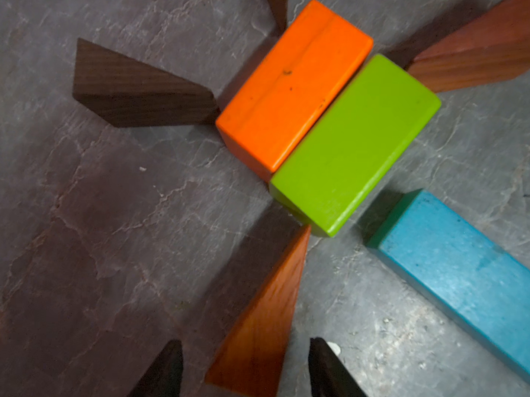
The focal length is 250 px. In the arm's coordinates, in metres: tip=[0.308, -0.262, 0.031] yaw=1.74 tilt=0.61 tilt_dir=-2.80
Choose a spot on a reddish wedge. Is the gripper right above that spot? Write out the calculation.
Reddish wedge: pixel (259, 320)
Where the gripper would land: (246, 351)
Gap right in the picture ~ 0.006 m
Gap up in the picture ~ 0.013 m
Picture right, in the arm's axes = (cos(yaw), sin(yaw)) = (cos(1.74), sin(1.74)) = (-0.168, 0.986)
Picture up, in the arm's axes = (-sin(yaw), cos(yaw)) = (-0.986, -0.168)
Move = gap right * picture right + gap up * picture up = 0.006 * (-0.168, 0.986) + 0.013 * (-0.986, -0.168) = (-0.014, 0.004) m
Target = tip + move = (0.308, -0.262) + (-0.014, 0.004) = (0.294, -0.258) m
Length of the move = sqrt((-0.014)**2 + 0.004**2) = 0.015 m
Lined up (within 0.02 m)? 0.015 < 0.02, so yes
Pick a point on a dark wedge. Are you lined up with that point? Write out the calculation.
Dark wedge: pixel (139, 93)
Where the gripper would land: (246, 351)
Gap right in the picture ~ -0.042 m
Gap up in the picture ~ 0.094 m
Picture right, in the arm's axes = (cos(yaw), sin(yaw)) = (cos(1.74), sin(1.74)) = (-0.168, 0.986)
Picture up, in the arm's axes = (-sin(yaw), cos(yaw)) = (-0.986, -0.168)
Move = gap right * picture right + gap up * picture up = -0.042 * (-0.168, 0.986) + 0.094 * (-0.986, -0.168) = (-0.086, -0.057) m
Target = tip + move = (0.308, -0.262) + (-0.086, -0.057) = (0.222, -0.319) m
Length of the move = sqrt((-0.086)**2 + (-0.057)**2) = 0.103 m
Lined up (within 0.02 m)? 0.103 >= 0.02, so no
